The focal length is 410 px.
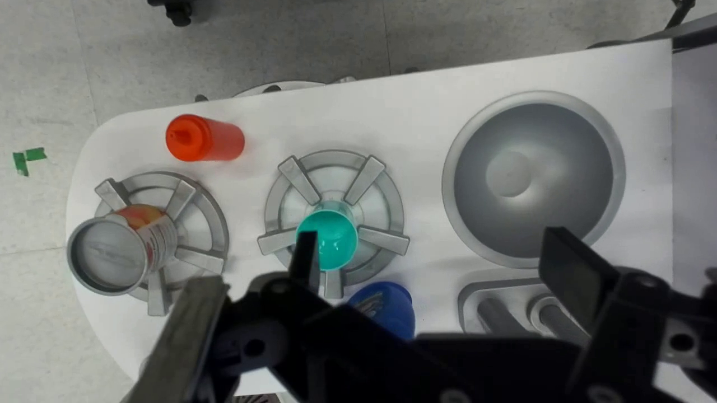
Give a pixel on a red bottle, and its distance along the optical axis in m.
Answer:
[204,138], 0.299 m

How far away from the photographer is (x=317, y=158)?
0.377 meters

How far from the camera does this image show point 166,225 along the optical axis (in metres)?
0.363

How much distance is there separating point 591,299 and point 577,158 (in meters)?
0.297

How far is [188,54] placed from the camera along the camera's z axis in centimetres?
82.5

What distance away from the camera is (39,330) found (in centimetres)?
94.5

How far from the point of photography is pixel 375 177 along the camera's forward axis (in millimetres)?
364

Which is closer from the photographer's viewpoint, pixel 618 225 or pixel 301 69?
pixel 618 225

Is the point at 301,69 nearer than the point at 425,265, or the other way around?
the point at 425,265

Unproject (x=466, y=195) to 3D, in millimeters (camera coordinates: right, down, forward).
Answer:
(103, -7, 396)

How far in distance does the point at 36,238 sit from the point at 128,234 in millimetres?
793

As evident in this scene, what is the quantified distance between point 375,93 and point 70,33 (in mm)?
778

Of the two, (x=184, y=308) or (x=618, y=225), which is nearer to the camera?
(x=184, y=308)

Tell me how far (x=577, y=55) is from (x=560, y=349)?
35.2 centimetres

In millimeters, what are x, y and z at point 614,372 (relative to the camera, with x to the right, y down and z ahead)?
(46, 31, 74)

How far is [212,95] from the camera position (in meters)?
0.841

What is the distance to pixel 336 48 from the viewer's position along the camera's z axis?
82.7 cm

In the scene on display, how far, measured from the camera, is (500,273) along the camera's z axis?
400 millimetres

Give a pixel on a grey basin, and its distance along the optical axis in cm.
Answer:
(532,179), 40.9 cm
